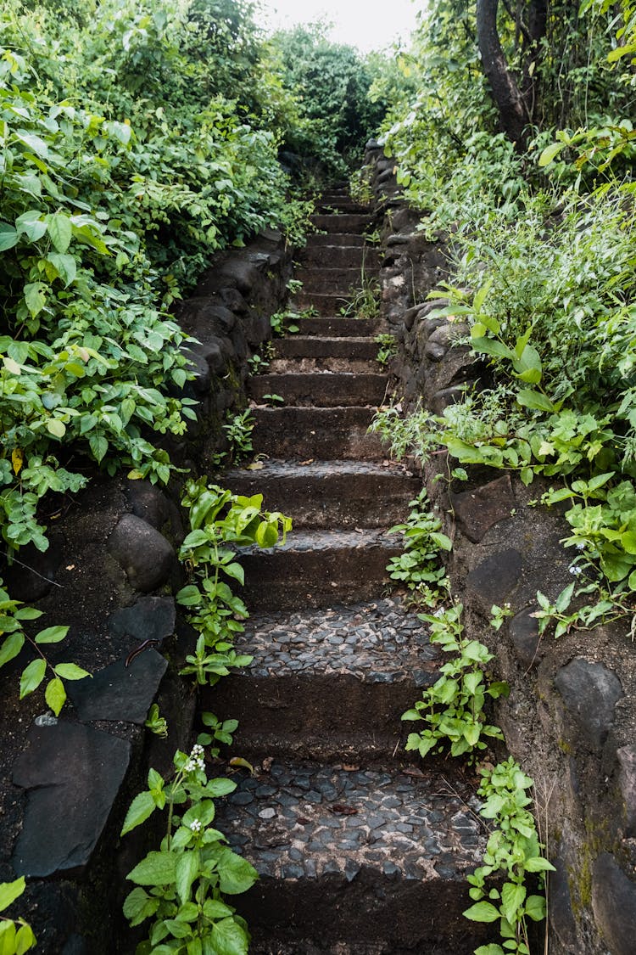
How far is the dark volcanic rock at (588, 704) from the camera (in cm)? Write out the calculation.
Endpoints: (592, 662), (592, 750)
Actual size ~ 21.7 cm
Apparent size = 750 - 662 = 88 px
Focal length ~ 550 px
Depth = focal length * actual size / apparent size = 550 * 21.7 / 88 = 135.6 cm
